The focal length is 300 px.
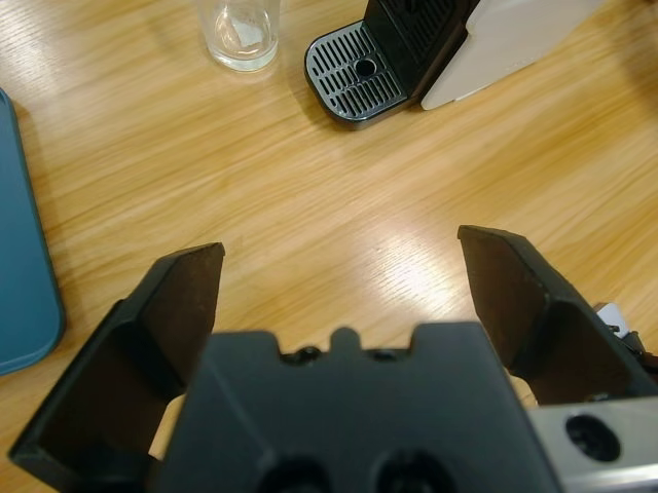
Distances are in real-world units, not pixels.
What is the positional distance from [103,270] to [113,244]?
22 mm

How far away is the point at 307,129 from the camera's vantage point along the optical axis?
0.944 ft

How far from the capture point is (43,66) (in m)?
0.249

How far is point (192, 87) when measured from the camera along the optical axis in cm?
27.1

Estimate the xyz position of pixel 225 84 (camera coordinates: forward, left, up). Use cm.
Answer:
(27.7, 10.0, 16.5)

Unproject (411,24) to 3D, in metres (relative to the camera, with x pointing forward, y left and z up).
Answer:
(0.233, -0.058, 0.186)

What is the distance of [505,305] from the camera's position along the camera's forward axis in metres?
0.090

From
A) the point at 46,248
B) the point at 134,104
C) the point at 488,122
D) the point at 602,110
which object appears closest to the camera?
the point at 46,248

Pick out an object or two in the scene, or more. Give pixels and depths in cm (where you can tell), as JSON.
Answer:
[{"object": "glass", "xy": [239, 31]}, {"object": "slotted drip tray", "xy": [355, 75], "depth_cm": 27.4}]

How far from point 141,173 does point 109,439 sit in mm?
252

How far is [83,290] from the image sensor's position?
0.243m

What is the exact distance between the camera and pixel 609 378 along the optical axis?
0.062m

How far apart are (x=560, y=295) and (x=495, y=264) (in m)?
0.026

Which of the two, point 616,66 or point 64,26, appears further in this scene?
point 616,66

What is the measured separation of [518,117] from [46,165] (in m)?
0.452

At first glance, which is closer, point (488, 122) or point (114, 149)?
point (114, 149)

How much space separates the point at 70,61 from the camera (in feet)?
0.833

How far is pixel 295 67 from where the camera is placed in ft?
0.952
